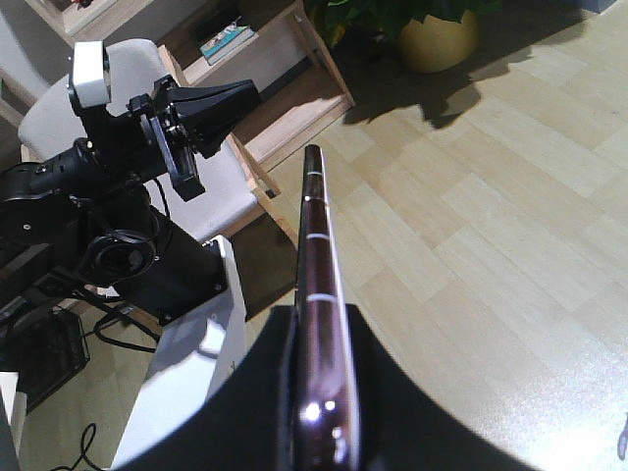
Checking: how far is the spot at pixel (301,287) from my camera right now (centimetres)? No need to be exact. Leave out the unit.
11

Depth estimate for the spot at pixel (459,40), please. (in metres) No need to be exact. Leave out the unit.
1.70

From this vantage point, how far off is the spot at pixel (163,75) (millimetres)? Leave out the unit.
1309

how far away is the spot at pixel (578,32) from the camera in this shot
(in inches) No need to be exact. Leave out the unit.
64

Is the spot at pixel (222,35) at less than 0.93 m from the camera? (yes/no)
No

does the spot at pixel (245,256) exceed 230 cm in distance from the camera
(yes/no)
No

